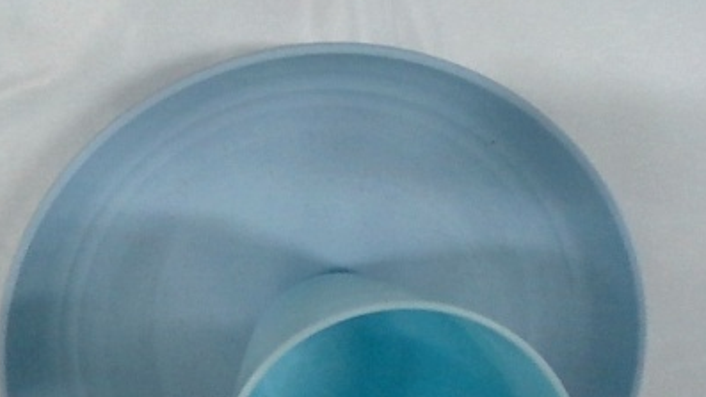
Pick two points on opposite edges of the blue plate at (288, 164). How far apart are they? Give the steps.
True size ≈ 19.5 cm
Edges: (10, 285), (632, 256)
Apparent size = √((632 − 10)² + (285 − 256)²) = 623 px
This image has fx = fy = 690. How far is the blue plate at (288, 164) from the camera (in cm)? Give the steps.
Distance = focal length × true size / apparent size = 690 × 19.5 / 623 = 21.6 cm
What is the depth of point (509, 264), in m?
0.22
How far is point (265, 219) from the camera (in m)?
0.21
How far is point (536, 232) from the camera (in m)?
0.22
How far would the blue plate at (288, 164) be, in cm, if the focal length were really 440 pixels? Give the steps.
Distance = focal length × true size / apparent size = 440 × 19.5 / 623 = 13.8 cm
